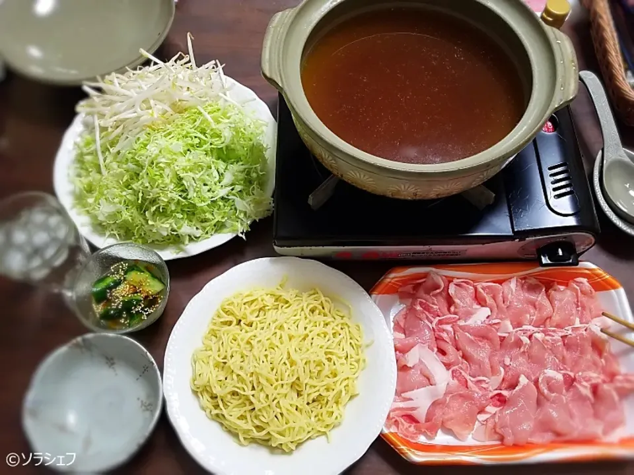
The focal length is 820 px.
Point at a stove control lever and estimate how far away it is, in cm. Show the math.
Location: (558, 254)
Edges: (537, 254), (577, 254)
Size in the image = 577 - 537 = 40 px
Real size ~ 4.2 cm
Depth = focal length * real size / size in the image = 820 * 4.2 / 40 = 86.1 cm
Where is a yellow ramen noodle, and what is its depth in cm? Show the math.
Location: (279, 365)
Edges: (198, 396), (362, 335)
Size in the image = sqrt((362 - 198)**2 + (396 - 335)**2) = 175 px
Real size ~ 17.9 cm
Depth = focal length * real size / size in the image = 820 * 17.9 / 175 = 83.9 cm
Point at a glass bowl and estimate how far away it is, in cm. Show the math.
Location: (102, 269)
Edges: (76, 313), (157, 254)
Size in the image = sqrt((157 - 76)**2 + (313 - 254)**2) = 100 px
Real size ~ 10.8 cm
Depth = focal length * real size / size in the image = 820 * 10.8 / 100 = 88.6 cm
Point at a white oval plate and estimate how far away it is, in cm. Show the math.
Location: (170, 251)
Edges: (63, 205), (275, 144)
Size in the image = sqrt((275 - 63)**2 + (205 - 144)**2) = 221 px
Real size ~ 24.6 cm
Depth = focal length * real size / size in the image = 820 * 24.6 / 221 = 91.3 cm
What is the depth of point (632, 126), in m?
0.982
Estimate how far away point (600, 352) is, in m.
0.874
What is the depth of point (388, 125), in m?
0.798
